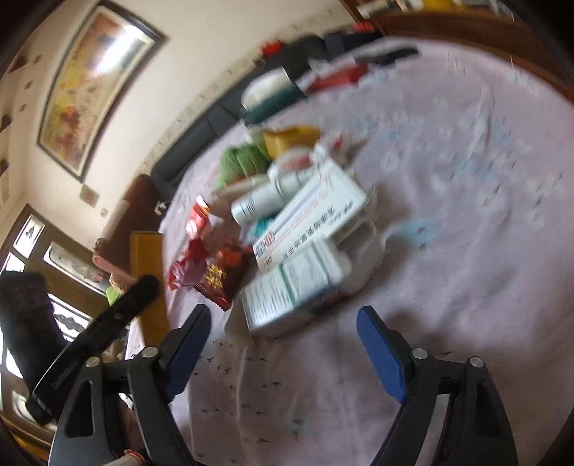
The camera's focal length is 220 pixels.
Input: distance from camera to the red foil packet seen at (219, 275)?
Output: Roughly 21.6 cm
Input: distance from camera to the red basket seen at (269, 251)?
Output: Not found
